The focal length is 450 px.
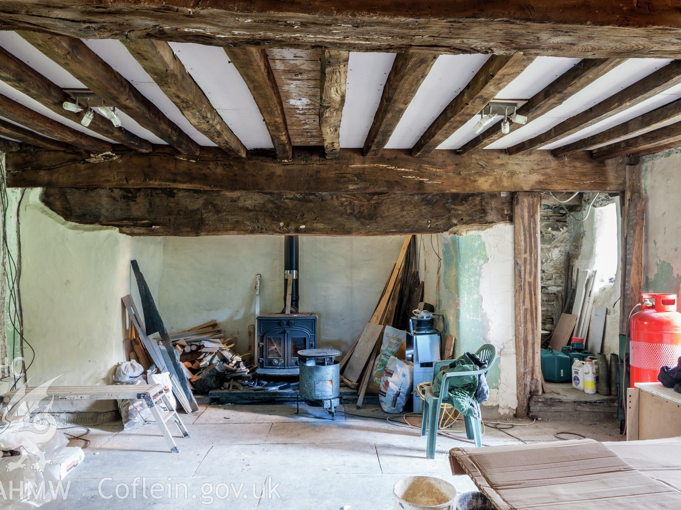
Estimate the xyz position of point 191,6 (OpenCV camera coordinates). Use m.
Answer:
(-0.42, -0.71, 1.29)

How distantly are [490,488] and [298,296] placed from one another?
5.33 metres

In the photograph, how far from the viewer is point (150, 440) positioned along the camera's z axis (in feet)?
13.4

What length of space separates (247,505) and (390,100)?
265 cm

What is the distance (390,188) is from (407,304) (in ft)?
8.86

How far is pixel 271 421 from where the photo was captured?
465 centimetres

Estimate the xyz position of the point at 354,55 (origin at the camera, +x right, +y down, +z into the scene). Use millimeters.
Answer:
(61, -903, 2054)

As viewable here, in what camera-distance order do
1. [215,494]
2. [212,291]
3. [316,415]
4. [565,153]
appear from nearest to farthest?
[215,494] < [565,153] < [316,415] < [212,291]

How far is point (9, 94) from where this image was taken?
2534 mm

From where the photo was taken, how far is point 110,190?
13.6ft

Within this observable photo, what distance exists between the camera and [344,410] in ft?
16.5

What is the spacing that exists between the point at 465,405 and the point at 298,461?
4.64ft

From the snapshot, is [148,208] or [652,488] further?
[148,208]

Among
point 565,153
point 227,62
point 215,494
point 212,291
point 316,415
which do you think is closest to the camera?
point 227,62

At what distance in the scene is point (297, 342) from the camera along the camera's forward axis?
610 cm

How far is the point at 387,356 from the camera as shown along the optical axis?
5.32 m

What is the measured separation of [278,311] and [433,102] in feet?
16.0

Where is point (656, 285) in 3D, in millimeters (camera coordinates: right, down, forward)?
(2711, 262, 3929)

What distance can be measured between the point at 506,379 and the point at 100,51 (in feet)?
13.8

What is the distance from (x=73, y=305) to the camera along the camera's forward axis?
14.4ft

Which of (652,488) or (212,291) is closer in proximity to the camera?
(652,488)

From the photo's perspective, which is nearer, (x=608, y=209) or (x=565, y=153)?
(x=565, y=153)

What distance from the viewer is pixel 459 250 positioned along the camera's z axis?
14.9ft
